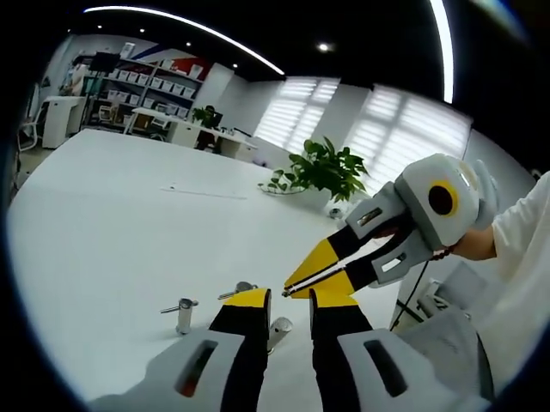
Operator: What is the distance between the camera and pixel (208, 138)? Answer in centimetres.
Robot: ~351.5 cm.
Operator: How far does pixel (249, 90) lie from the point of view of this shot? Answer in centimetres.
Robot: ~464.6 cm.
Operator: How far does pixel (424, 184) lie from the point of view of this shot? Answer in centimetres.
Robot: ~10.6 cm.
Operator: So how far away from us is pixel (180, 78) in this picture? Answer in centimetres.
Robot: ~324.9 cm.
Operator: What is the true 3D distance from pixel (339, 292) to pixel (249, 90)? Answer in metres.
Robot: ~5.983 m.
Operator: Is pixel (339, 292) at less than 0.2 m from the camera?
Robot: Yes.
